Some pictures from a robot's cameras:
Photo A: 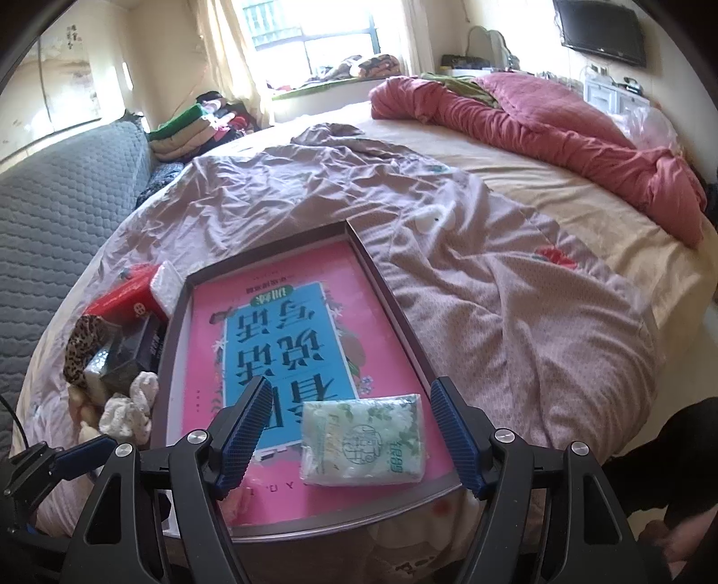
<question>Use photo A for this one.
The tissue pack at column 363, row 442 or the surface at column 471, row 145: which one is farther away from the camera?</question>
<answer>The surface at column 471, row 145.</answer>
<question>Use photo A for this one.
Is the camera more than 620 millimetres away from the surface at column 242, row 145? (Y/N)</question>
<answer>Y.</answer>
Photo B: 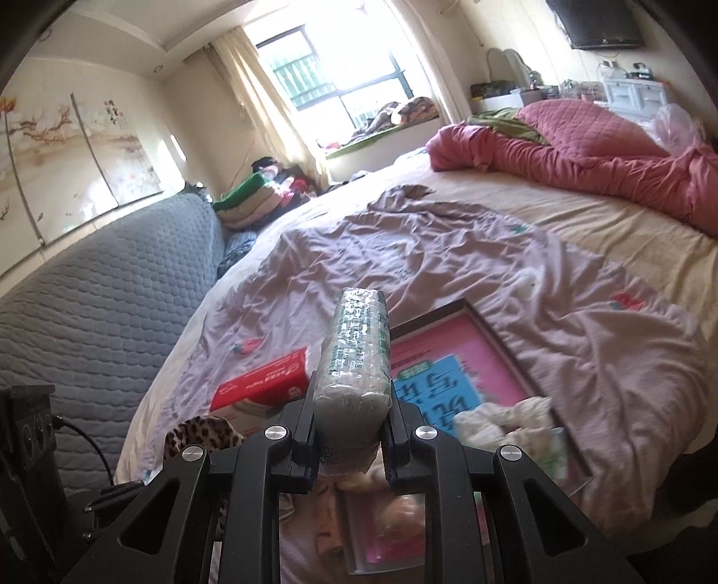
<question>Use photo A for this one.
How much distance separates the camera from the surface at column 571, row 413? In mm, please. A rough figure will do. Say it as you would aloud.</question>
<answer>One hundred fifty-six millimetres.</answer>
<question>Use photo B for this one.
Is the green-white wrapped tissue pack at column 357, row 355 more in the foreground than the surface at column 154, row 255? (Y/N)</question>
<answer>Y.</answer>
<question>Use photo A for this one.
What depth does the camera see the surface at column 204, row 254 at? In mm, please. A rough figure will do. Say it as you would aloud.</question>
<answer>Four hundred twenty-nine millimetres.</answer>
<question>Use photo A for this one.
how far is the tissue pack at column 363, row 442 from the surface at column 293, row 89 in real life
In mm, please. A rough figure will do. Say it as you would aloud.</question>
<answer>Three thousand four hundred thirty-four millimetres.</answer>
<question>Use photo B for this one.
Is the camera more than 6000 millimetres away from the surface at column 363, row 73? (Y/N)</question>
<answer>N.</answer>
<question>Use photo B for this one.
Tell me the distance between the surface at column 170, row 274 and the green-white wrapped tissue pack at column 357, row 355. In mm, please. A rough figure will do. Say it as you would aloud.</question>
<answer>One thousand two hundred seventy-six millimetres.</answer>
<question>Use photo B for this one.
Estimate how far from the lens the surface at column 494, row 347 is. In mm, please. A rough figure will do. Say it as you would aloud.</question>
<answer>Three hundred twenty-two millimetres.</answer>
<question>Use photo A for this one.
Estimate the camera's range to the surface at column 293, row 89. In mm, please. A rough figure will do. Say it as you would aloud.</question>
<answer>Two thousand three hundred sixty-one millimetres.</answer>
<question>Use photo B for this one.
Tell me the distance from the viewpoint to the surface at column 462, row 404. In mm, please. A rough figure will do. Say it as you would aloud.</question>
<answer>Two hundred eighty-six millimetres.</answer>
